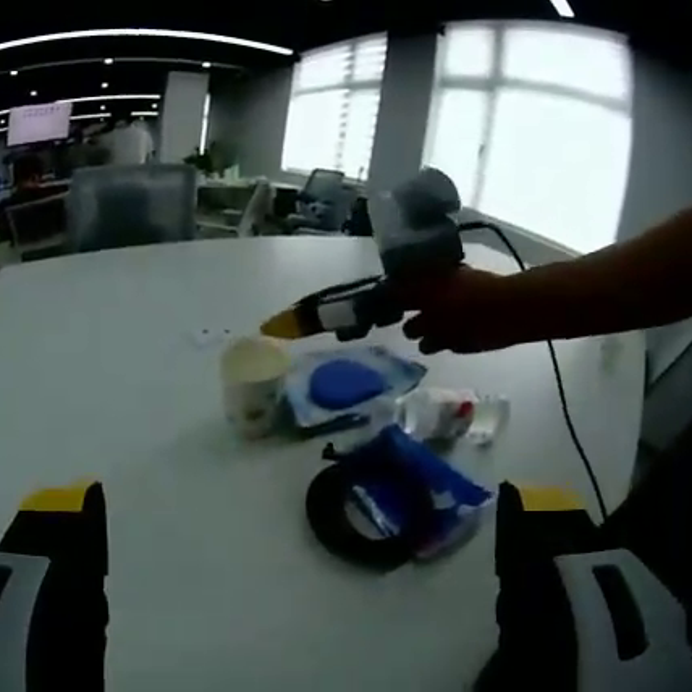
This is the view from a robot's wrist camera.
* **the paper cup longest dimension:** 10 centimeters
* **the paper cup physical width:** 6 centimeters
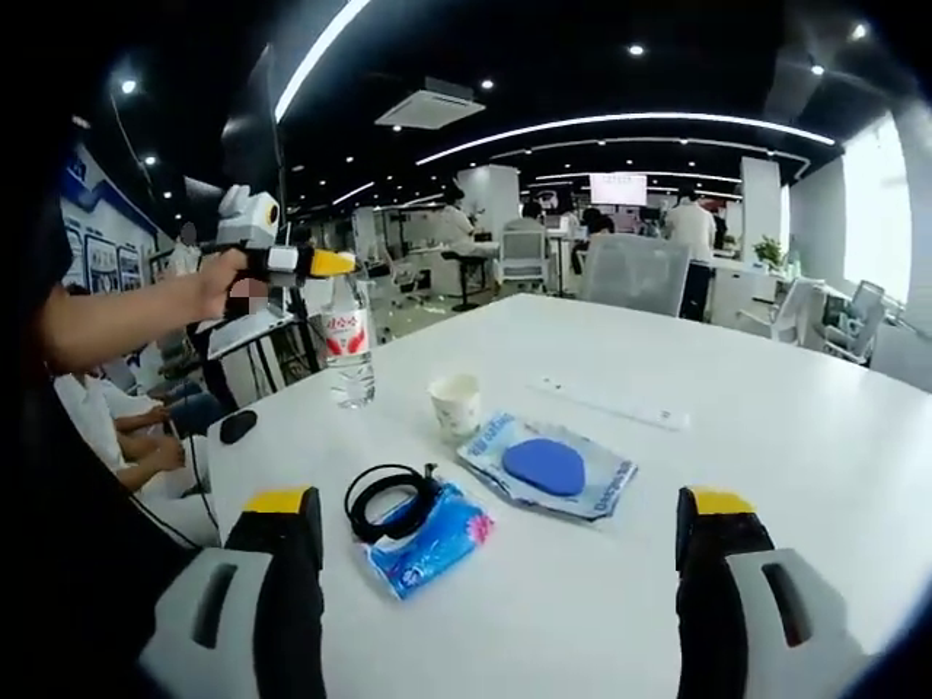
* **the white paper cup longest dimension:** 10 centimeters
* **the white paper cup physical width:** 6 centimeters
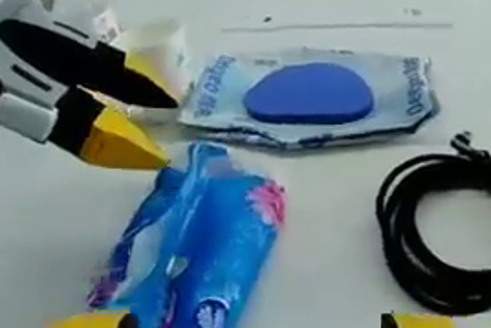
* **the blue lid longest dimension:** 11 centimeters
